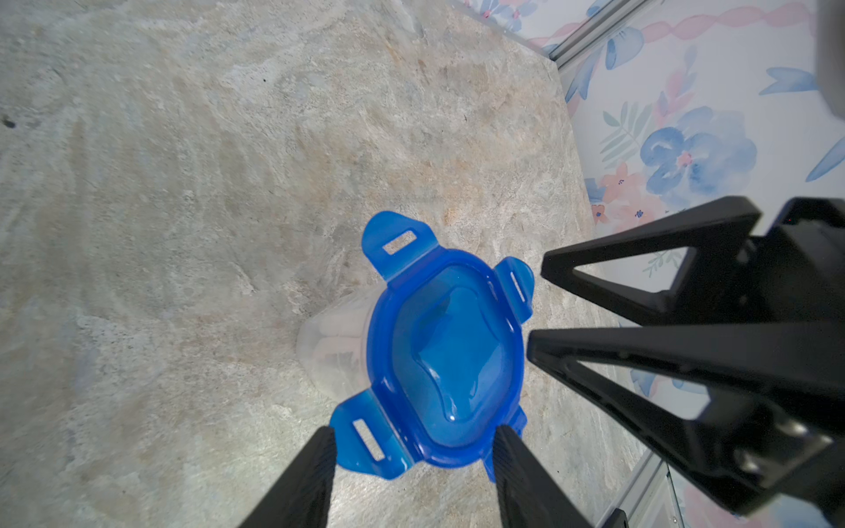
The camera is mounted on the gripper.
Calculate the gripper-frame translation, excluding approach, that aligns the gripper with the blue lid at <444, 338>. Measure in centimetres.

The offset is 1.1 cm to the right and 0.8 cm up.

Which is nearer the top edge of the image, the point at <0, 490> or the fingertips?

The fingertips are closer to the top edge than the point at <0, 490>.

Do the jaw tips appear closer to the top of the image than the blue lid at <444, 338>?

No.

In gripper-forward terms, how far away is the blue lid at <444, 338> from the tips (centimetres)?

3.6 cm along the approach axis.

